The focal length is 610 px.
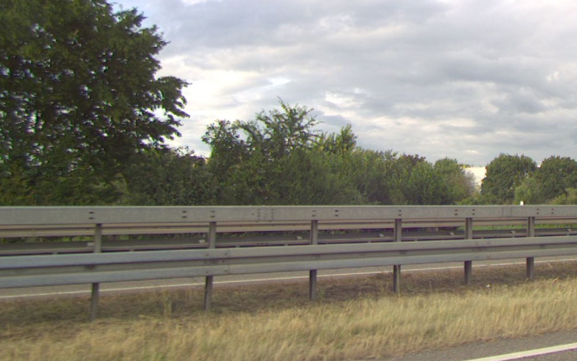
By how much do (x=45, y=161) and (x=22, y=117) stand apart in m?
1.40

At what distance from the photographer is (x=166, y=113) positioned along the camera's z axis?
1983cm

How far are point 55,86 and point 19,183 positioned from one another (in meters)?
2.94

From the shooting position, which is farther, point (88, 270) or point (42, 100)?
point (42, 100)

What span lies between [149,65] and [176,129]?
216 cm

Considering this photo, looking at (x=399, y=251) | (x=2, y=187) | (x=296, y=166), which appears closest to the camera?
(x=399, y=251)

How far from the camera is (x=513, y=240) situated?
9274mm

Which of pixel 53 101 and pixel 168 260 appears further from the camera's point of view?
pixel 53 101

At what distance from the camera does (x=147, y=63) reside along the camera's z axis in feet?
69.1

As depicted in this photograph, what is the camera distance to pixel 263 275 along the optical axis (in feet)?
30.1

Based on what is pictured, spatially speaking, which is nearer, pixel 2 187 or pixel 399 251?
pixel 399 251

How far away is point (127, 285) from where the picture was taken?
8.69 meters

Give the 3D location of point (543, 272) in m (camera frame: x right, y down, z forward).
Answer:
(4.26, 1.50, 9.76)

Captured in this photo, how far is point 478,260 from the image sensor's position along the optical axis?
35.9 feet

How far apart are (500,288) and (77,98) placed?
14701mm

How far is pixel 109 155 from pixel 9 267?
42.1 feet

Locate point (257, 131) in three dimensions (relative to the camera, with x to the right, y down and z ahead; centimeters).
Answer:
(-101, -160, 2141)

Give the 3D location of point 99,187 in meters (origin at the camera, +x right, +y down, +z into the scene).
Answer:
(-5.45, 0.21, 19.33)

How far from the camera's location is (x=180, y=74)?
64.4ft

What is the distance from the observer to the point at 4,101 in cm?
1796

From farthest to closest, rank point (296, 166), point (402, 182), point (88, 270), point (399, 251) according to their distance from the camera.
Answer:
point (402, 182)
point (296, 166)
point (399, 251)
point (88, 270)

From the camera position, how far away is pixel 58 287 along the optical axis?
27.9 feet

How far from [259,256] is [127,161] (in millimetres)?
14188
